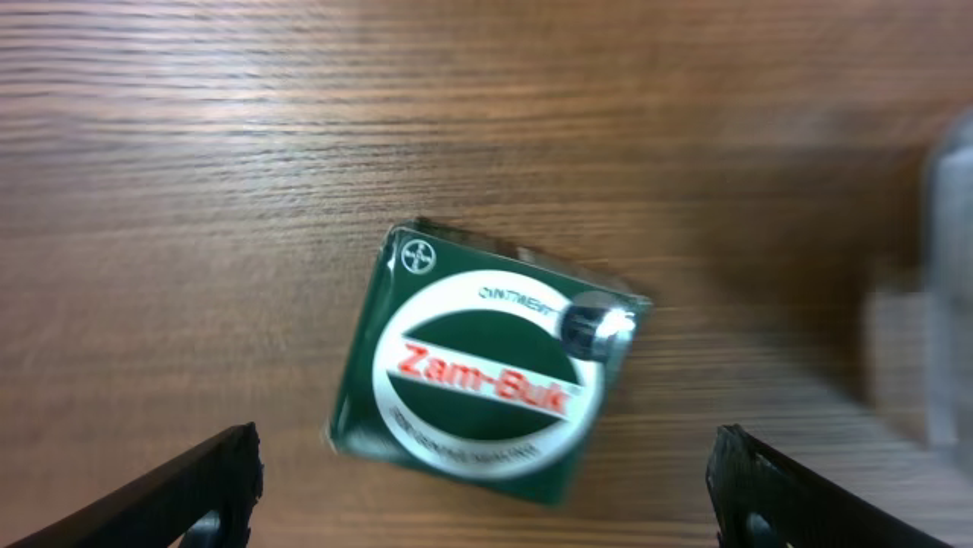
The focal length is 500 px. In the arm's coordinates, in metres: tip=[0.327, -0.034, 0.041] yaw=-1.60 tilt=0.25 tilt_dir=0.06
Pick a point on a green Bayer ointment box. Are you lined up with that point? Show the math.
Green Bayer ointment box: at (497, 328)
Spot straight below the gripper: (486, 389)
Gap right in the image ~ 0.003 m
Gap up in the image ~ 0.016 m
Image right, in the arm's axes = (cos(yaw), sin(yaw)) = (cos(-1.60), sin(-1.60)) = (-0.029, -1.000)
Image up, in the arm's axes = (-sin(yaw), cos(yaw)) = (1.000, -0.029)
Move = gap right * image right + gap up * image up = 0.003 * (-0.029, -1.000) + 0.016 * (1.000, -0.029) = (0.016, -0.003) m
Target = tip + move = (0.327, -0.034) + (0.016, -0.003) = (0.343, -0.037) m
Length of the move = sqrt(0.016**2 + (-0.003)**2) = 0.016 m
Lined up (within 0.02 m)? 0.016 < 0.02, so yes
